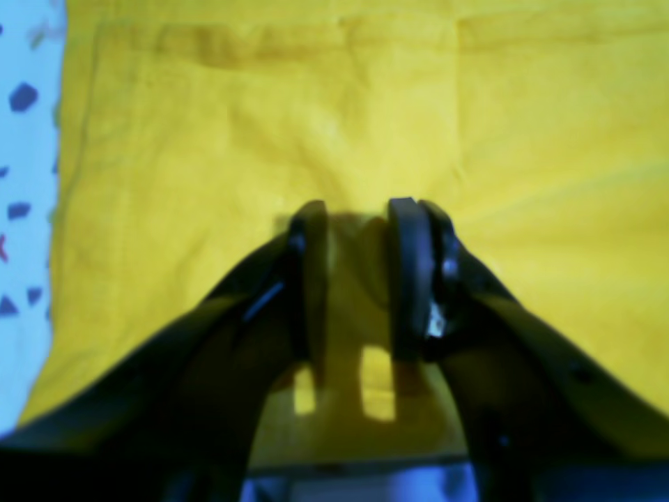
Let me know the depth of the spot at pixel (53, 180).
about 15.8 centimeters

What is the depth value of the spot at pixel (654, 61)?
about 13.4 centimeters

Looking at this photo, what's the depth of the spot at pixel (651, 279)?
about 11.3 centimeters

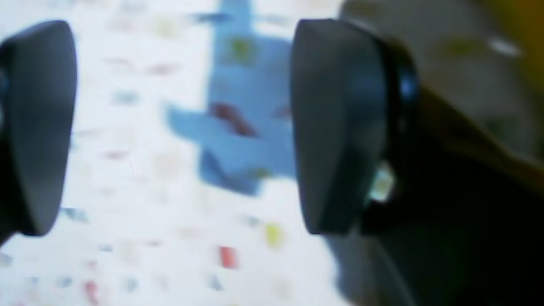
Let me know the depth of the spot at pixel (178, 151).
about 21.1 centimeters

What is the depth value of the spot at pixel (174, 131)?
about 21.0 centimeters

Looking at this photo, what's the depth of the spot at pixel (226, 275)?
about 21.1 centimeters

